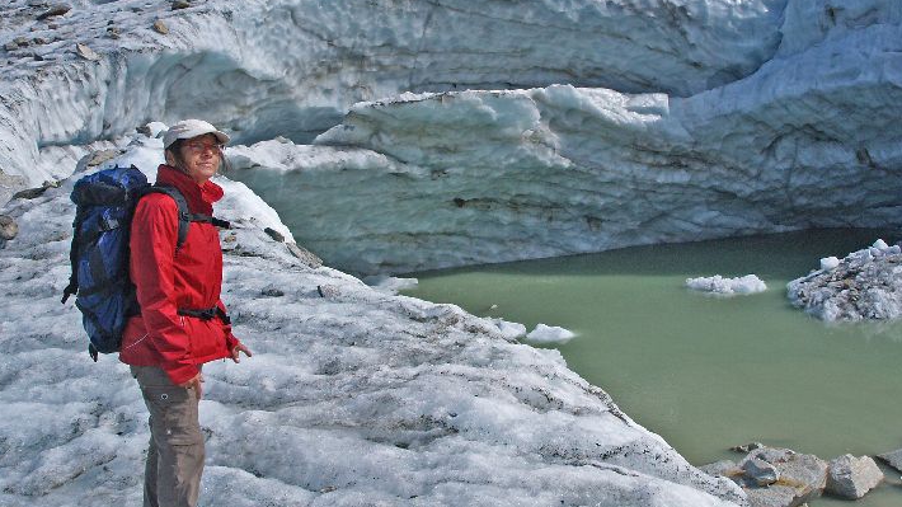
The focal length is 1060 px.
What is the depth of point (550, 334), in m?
8.273
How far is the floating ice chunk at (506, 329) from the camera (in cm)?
839.8
